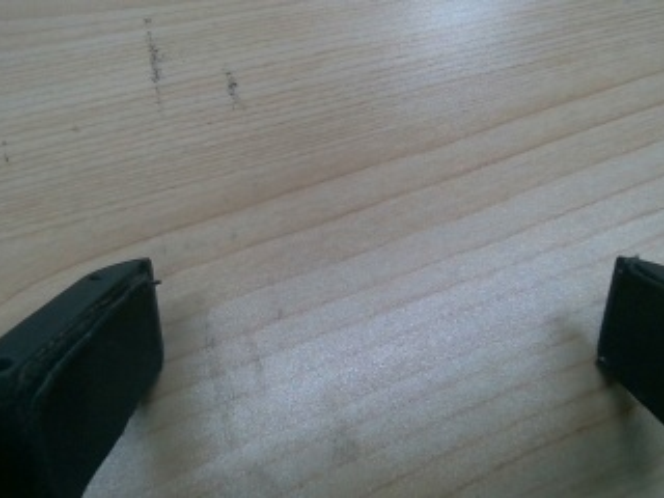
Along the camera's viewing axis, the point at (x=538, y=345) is 9.3 centimetres out.
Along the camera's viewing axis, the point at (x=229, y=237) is 10.4 centimetres out.
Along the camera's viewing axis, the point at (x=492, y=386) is 8.9 centimetres out.
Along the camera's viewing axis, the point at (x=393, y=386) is 9.0 centimetres out.
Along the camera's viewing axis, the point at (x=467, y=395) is 8.9 centimetres out.
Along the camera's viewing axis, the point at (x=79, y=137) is 11.9 centimetres out.
